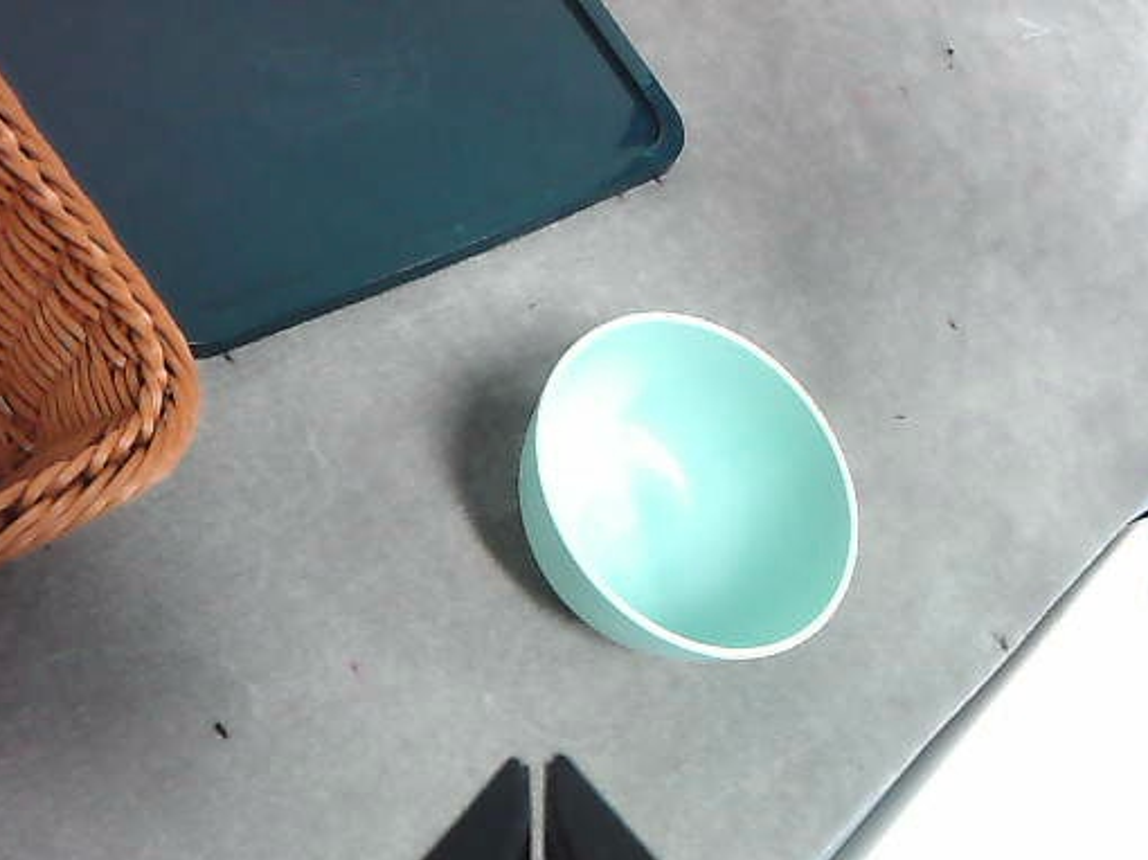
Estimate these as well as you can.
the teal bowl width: 11.8 cm
